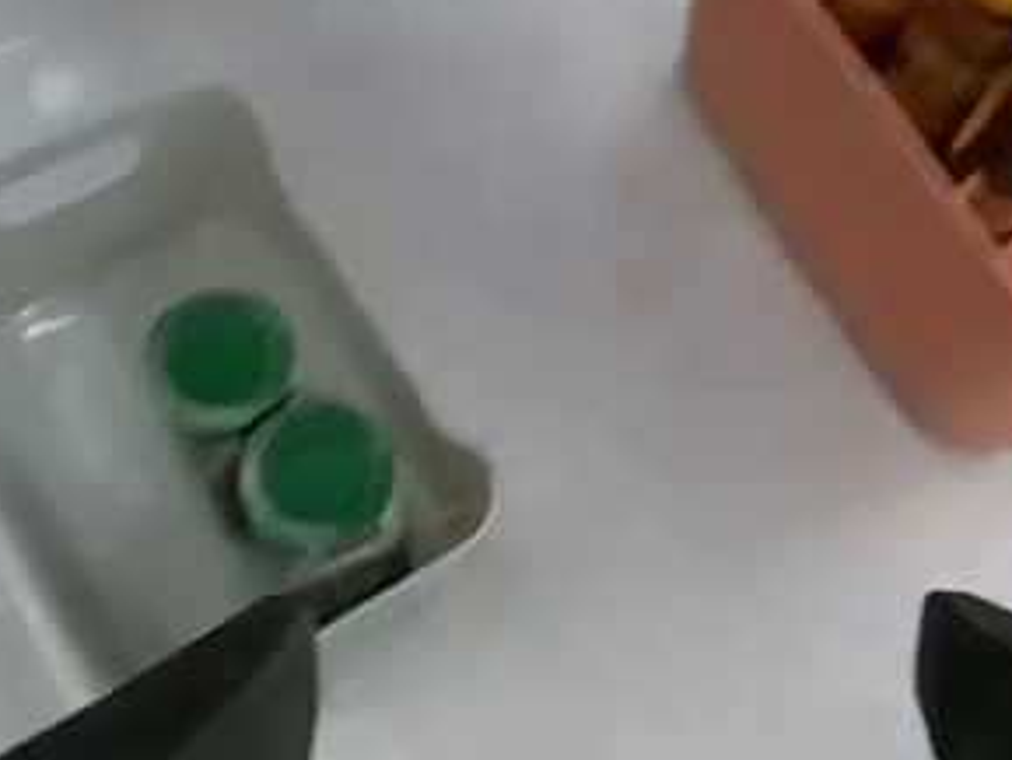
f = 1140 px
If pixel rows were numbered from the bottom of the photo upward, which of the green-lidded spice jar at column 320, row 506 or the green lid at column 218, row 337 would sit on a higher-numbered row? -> The green lid.
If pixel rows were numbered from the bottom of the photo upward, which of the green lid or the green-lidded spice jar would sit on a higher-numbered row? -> The green lid.
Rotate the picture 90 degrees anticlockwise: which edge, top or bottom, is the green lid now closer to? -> Bottom.
